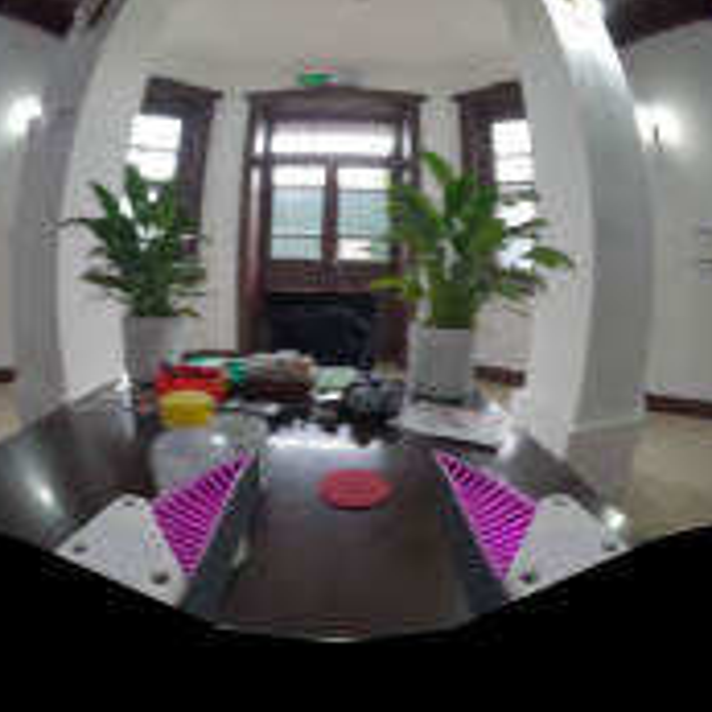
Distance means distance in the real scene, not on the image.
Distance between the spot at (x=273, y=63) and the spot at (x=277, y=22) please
Around 33.6 inches.
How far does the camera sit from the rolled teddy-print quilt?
Not found.
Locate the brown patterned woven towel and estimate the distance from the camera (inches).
Brown patterned woven towel not found.
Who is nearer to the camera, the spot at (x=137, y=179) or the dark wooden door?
The spot at (x=137, y=179).
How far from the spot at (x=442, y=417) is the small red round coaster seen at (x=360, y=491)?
Around 11.7 inches.
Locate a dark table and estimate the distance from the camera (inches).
(x=331, y=565), 11.7 inches
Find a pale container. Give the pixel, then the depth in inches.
(x=187, y=458), 8.8 inches
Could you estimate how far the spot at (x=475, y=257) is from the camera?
Around 29.9 inches.
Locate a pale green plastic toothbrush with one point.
Can't see any pale green plastic toothbrush.
